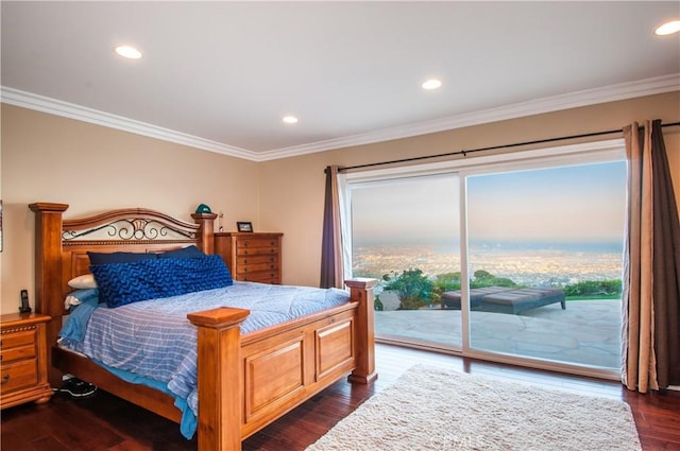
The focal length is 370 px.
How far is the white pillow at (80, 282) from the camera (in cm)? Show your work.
Opposite edges: (67, 283), (95, 281)
Actual size: about 23.4 cm
Size in pixels = sqrt((95 - 67)^2 + (283 - 281)^2) = 28 px
Depth = focal length * actual size / size in pixels = 370 * 23.4 / 28 = 309.2 cm
